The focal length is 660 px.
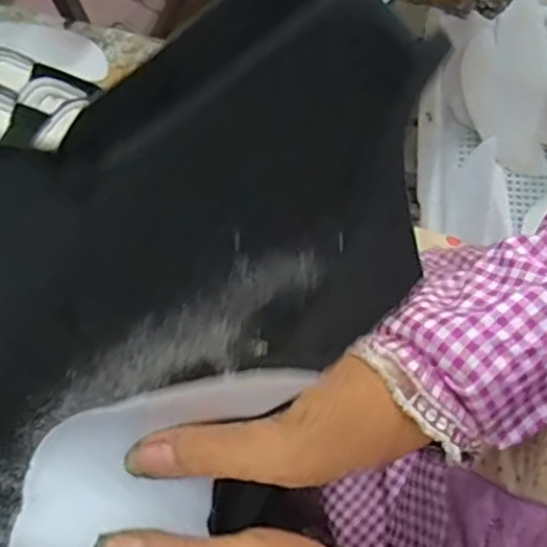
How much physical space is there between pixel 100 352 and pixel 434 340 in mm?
143

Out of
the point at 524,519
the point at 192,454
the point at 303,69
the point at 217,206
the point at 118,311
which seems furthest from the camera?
the point at 524,519

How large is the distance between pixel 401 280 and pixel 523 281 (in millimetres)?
120

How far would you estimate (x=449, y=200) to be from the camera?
3.206 ft

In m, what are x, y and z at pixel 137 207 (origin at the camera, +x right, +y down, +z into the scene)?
(-0.040, -0.020, 0.199)

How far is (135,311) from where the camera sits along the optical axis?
0.223 m

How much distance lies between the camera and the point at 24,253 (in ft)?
0.692

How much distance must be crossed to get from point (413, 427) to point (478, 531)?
0.433ft

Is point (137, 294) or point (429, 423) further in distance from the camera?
point (429, 423)

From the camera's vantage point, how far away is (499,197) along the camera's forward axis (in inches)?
37.71

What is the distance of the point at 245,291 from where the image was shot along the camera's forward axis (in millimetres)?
216

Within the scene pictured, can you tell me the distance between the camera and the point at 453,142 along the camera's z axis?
958 mm

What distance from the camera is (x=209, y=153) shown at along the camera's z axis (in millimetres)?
190

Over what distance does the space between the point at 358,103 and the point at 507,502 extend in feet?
0.896

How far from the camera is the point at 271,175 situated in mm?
192

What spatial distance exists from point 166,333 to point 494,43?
80.3 cm

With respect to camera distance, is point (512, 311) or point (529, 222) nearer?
point (512, 311)

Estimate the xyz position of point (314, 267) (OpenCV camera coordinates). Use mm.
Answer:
(13, -2, 209)

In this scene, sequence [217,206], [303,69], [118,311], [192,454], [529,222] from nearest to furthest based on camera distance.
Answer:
1. [303,69]
2. [217,206]
3. [118,311]
4. [192,454]
5. [529,222]

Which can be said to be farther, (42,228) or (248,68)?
(42,228)

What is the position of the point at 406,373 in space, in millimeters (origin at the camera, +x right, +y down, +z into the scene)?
(58, 43, 291)

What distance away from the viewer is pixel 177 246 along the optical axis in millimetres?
207
